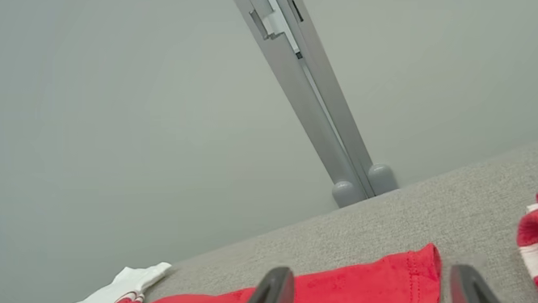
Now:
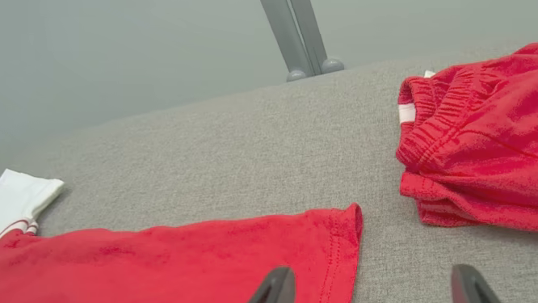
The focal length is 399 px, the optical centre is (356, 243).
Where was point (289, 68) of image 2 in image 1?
[334, 180]
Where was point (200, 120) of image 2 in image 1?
[245, 275]
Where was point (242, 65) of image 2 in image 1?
[285, 184]
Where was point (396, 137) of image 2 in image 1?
[523, 293]
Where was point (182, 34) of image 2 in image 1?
[221, 162]
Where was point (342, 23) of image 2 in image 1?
[388, 128]
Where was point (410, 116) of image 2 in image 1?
out of view
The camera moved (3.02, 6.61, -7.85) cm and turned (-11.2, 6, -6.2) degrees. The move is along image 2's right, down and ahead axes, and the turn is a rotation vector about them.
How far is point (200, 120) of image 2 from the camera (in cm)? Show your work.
In image 1: (245, 275)
Lens distortion: small
Without the rotation = (245, 275) rotated by (11.2, -6, 6.2) degrees = (199, 181)
Shift in y = 181 - 120 = 61 px
Pixels from centre = 181 - 243 = -62 px
Depth = (focal length · move down - pixels from centre · move ahead) / shift = (399 · 6.61 - (-62) · (-7.85)) / 61 = (2637.39 - 486.7) / 61 = 2150.69 / 61 = 35.3 cm
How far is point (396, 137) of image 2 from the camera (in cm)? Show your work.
In image 1: (523, 293)
Lens distortion: small
Without the rotation = (523, 293) rotated by (11.2, -6, 6.2) degrees = (473, 229)
Shift in y = 229 - 137 = 92 px
Pixels from centre = 229 - 243 = -14 px
Depth = (focal length · move down - pixels from centre · move ahead) / shift = (399 · 6.61 - (-14) · (-7.85)) / 92 = (2637.39 - 109.9) / 92 = 2527.49 / 92 = 27.5 cm
